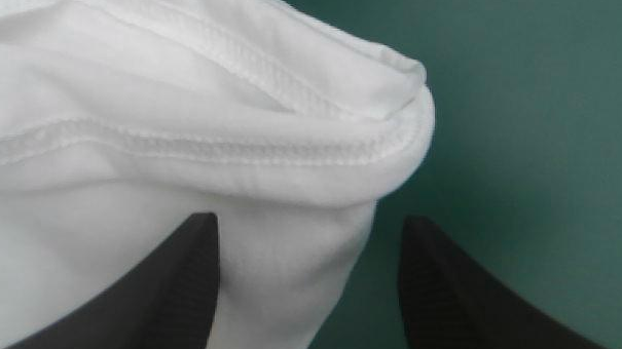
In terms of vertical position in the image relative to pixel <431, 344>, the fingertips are further up.
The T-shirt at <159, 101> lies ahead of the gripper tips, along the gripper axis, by 16 mm.
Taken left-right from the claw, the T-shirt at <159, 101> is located 37 mm to the left.
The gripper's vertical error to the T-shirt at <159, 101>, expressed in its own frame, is 33 mm up.
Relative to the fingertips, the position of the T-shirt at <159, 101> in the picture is higher.
